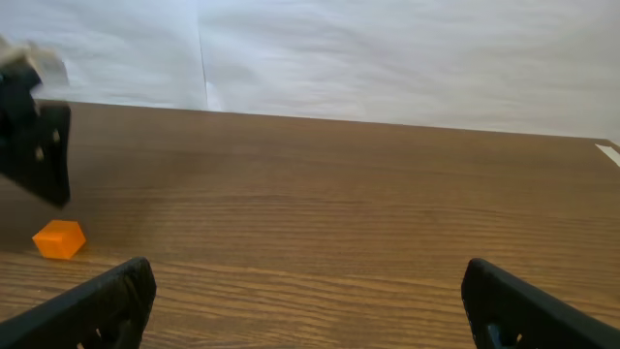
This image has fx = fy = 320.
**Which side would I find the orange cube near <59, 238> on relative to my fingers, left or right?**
left

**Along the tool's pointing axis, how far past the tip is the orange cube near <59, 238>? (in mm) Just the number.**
158

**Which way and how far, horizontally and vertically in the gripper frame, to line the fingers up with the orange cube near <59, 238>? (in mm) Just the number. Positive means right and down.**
[-240, 119]

